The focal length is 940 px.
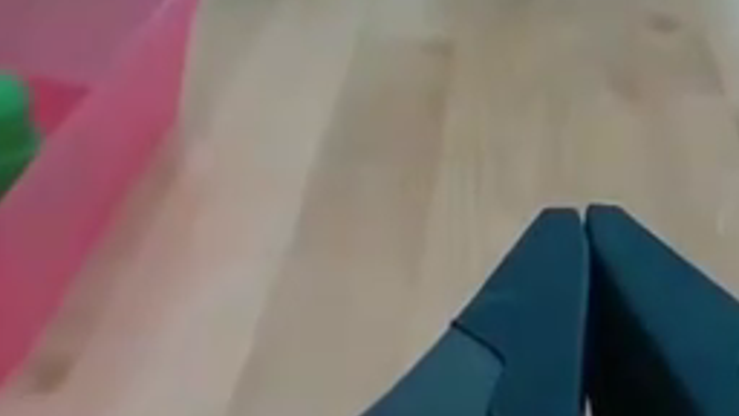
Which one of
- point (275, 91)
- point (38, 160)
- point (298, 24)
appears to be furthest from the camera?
point (298, 24)

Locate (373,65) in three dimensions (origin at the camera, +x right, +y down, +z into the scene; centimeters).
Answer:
(0.3, -6.9, 44.7)

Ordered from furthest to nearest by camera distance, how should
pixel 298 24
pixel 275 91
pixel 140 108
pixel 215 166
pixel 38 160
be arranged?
pixel 298 24 → pixel 275 91 → pixel 215 166 → pixel 140 108 → pixel 38 160

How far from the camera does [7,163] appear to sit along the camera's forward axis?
336 millimetres

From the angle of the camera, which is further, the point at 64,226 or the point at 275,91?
the point at 275,91

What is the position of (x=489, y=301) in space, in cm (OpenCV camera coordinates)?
(1.0, 0.8, 8.0)

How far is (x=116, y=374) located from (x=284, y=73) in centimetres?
18.4

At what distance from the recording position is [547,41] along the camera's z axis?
0.485 metres

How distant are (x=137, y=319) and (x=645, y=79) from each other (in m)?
0.279

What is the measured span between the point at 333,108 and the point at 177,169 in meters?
0.077

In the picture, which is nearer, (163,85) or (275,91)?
(163,85)

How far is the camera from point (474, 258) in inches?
13.39

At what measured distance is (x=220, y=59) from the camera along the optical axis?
43.6 centimetres

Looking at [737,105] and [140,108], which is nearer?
[140,108]

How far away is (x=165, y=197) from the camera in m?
0.353

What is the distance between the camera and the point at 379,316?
0.314 meters

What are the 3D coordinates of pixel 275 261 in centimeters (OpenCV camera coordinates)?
(-3.1, 1.7, 33.1)

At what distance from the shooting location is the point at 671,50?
49.1cm

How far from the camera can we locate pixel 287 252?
1.100ft

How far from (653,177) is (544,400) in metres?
0.345

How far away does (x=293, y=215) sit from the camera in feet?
1.154

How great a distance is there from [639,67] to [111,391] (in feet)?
1.015
